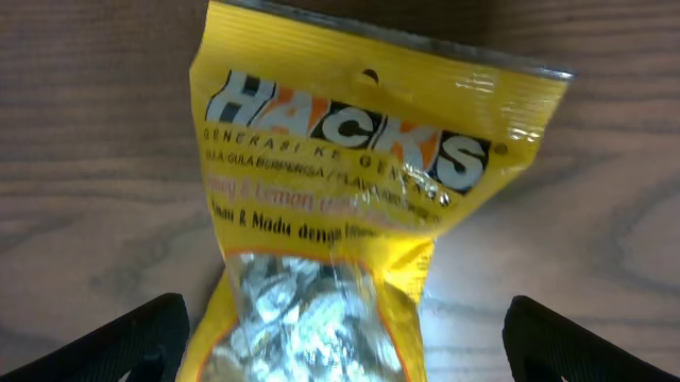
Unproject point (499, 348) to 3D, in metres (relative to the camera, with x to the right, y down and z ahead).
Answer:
(0.072, 0.072, 0.156)

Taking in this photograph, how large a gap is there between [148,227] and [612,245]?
196mm

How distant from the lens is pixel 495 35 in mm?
126

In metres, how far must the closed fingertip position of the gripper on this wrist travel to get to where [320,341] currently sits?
0.023

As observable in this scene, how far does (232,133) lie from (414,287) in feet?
0.274

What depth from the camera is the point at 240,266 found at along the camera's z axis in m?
0.104

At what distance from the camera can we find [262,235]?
97 millimetres

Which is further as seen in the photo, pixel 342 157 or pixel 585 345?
pixel 342 157

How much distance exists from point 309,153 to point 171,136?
0.232 ft

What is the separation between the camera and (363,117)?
99 millimetres

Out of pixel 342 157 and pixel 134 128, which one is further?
pixel 134 128

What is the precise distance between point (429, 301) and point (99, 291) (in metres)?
0.146

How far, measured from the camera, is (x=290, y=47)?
105 mm

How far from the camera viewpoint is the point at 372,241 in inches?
4.07

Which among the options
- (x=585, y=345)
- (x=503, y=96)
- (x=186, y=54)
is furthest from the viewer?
(x=186, y=54)

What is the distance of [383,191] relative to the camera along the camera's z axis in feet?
0.318

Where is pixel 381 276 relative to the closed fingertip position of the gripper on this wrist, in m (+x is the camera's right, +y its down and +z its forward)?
(0.014, -0.005, 0.020)

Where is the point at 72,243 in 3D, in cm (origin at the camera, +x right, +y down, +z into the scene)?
(-11.5, 2.2, 14.6)

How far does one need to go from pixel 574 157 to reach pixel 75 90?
19.7 centimetres

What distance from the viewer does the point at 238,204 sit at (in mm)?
99

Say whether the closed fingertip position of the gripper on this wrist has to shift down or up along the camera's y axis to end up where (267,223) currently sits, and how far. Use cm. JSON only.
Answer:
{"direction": "up", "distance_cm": 2.5}

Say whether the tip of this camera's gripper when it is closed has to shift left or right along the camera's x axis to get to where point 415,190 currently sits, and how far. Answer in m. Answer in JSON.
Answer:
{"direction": "right", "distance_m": 0.022}

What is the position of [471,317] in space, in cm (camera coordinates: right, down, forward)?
(5.7, 5.6, 15.3)

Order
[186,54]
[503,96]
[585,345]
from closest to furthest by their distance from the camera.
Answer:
[585,345] → [503,96] → [186,54]

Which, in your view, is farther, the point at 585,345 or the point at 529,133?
the point at 529,133

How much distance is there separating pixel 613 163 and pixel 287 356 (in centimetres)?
14.5

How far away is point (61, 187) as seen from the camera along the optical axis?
14.0cm
